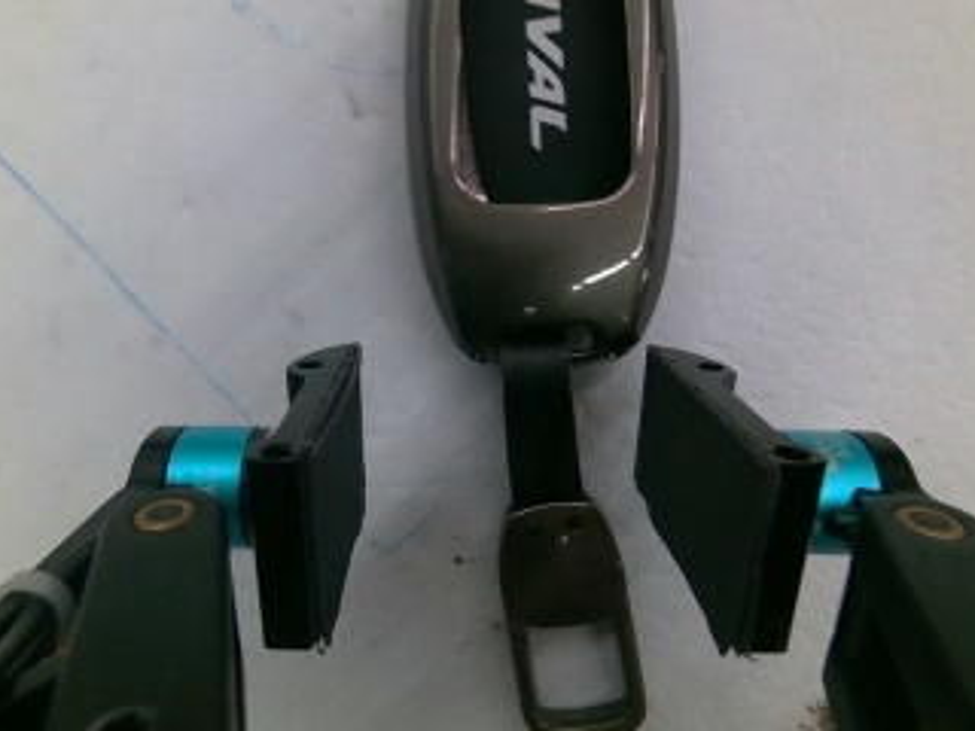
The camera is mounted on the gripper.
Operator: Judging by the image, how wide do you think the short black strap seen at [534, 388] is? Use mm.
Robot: 10 mm.
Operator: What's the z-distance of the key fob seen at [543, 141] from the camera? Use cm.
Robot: 9.9 cm.
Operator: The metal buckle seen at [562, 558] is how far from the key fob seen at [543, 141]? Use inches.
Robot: 2.6 in.
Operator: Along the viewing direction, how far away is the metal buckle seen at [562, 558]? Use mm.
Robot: 109 mm.
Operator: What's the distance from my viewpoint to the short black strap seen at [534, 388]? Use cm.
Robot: 10.3 cm.
